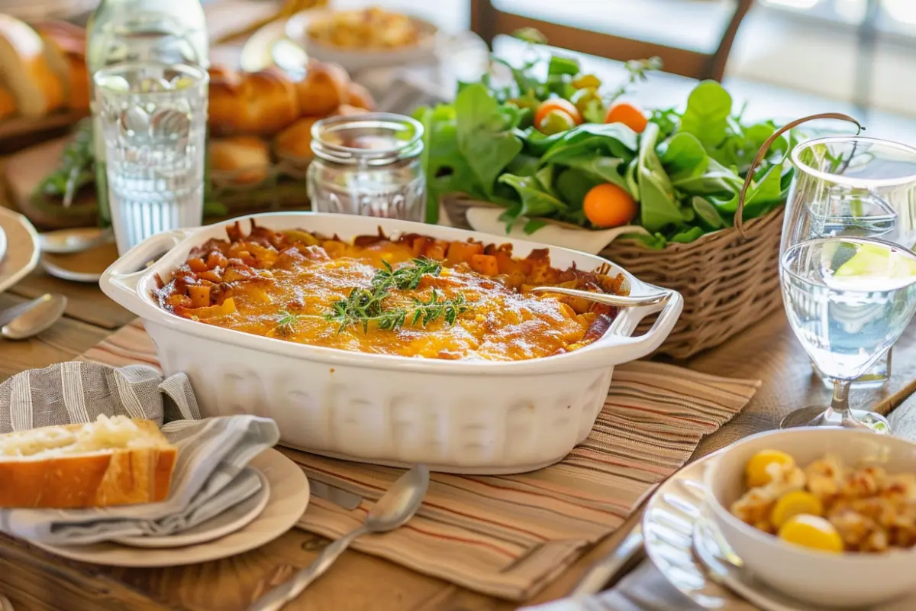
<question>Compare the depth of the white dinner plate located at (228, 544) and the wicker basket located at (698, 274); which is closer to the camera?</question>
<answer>The closer one is the white dinner plate.</answer>
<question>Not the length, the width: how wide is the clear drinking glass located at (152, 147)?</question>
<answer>Roughly 7.4 cm.</answer>
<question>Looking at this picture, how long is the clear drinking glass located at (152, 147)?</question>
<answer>13.2 cm.</answer>
